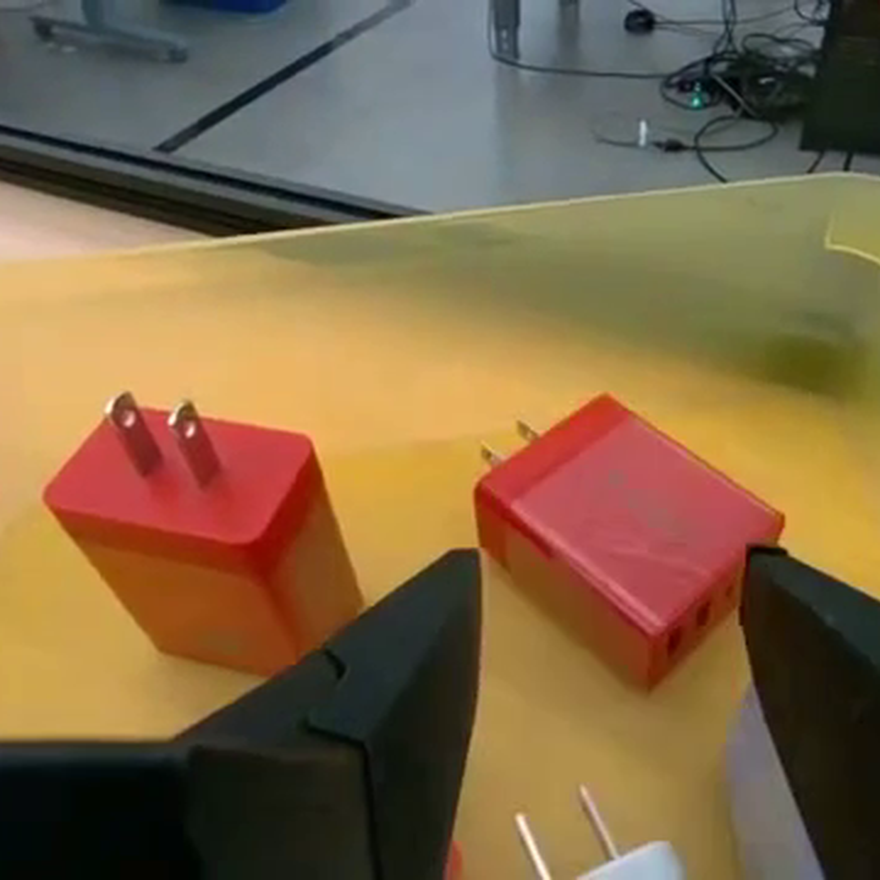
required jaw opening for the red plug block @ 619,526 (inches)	2.4
